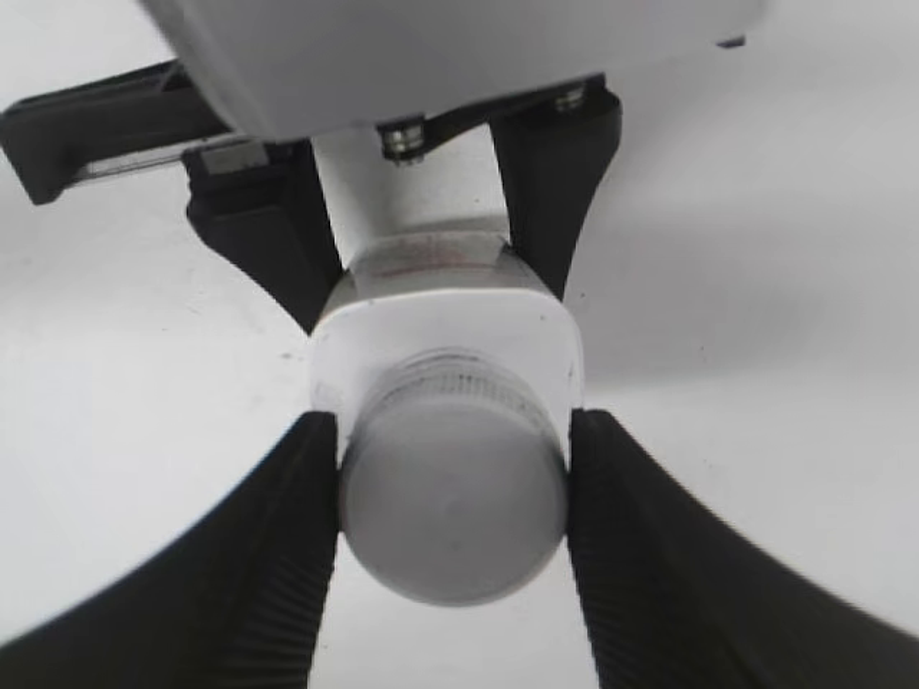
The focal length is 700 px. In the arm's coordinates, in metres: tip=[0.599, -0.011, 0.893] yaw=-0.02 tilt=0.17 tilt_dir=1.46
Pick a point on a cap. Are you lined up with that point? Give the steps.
Cap: pixel (453, 503)
Spot straight below the gripper: (456, 466)
Gap right in the image ≈ -0.001 m
Gap up in the image ≈ -0.002 m
Image right, in the arm's axes = (cos(yaw), sin(yaw)) = (cos(-0.02), sin(-0.02)) = (1.000, -0.020)
Image up, in the arm's axes = (-sin(yaw), cos(yaw)) = (0.020, 1.000)
Move = gap right · image right + gap up · image up = -0.001 · (1.000, -0.020) + (-0.002) · (0.020, 1.000) = (-0.001, -0.002) m
Goal = tip + move = (0.599, -0.011) + (-0.001, -0.002) = (0.598, -0.013) m
Length of the move = √((-0.001)² + (-0.002)²) = 0.002 m
Lined up (within 0.02 m)? 0.002 < 0.02, so yes
